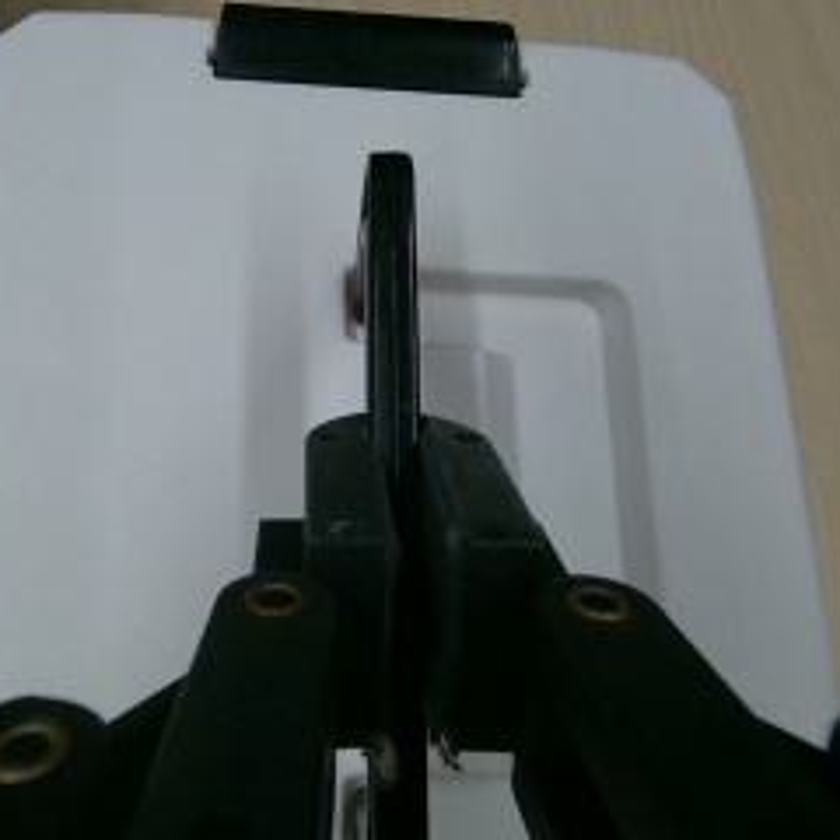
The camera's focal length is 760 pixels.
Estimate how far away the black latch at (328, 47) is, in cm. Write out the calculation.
True span: about 6.6 cm
Edge pixels: (216, 40), (520, 61)
Apparent span = sqrt((520 - 216)^2 + (61 - 40)^2) = 305 px
Depth = focal length * true span / apparent span = 760 * 6.6 / 305 = 16.4 cm
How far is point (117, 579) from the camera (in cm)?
11.8
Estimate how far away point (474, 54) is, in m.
0.166
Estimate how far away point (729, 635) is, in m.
0.130
